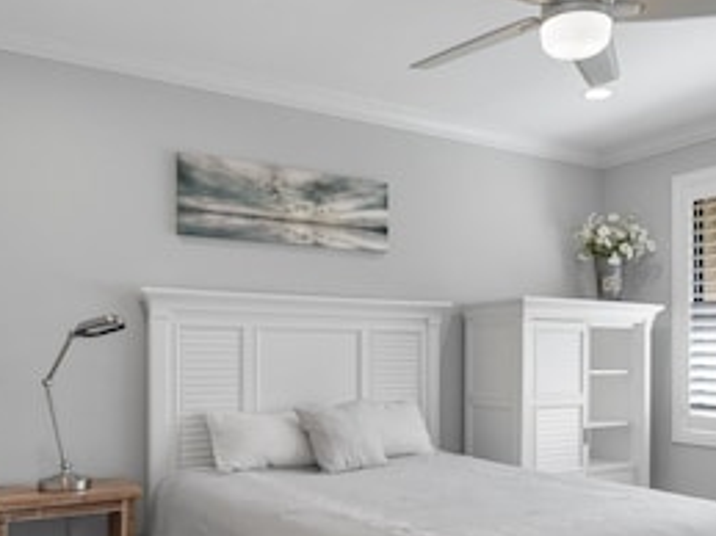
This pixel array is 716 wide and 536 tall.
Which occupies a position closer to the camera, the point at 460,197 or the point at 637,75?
the point at 637,75

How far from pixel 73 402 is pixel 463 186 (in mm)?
2398

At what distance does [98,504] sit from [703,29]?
9.94 feet

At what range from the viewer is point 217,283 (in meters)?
3.67

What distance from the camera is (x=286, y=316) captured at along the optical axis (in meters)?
3.73

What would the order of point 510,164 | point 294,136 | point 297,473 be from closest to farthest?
1. point 297,473
2. point 294,136
3. point 510,164

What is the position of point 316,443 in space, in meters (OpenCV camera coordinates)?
(-0.17, 0.78, 3.32)

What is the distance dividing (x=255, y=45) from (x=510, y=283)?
205cm

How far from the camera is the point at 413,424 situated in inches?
145

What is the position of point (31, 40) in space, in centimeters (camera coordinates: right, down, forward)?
(-133, -92, 337)

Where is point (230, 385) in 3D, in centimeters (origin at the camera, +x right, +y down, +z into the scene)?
(-58, 56, 356)

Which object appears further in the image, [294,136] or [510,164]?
[510,164]

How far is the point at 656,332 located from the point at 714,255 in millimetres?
585

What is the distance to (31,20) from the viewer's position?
3.23 meters

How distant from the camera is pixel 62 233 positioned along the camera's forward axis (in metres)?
3.36

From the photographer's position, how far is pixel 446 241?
14.4 feet

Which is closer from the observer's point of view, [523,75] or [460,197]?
[523,75]

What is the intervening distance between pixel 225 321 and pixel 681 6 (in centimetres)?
228

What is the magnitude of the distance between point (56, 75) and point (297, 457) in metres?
1.92

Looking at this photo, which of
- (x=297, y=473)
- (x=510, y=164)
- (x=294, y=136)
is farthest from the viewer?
(x=510, y=164)

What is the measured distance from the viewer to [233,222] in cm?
371

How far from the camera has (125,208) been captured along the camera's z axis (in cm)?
351

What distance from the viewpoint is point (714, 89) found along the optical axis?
150 inches
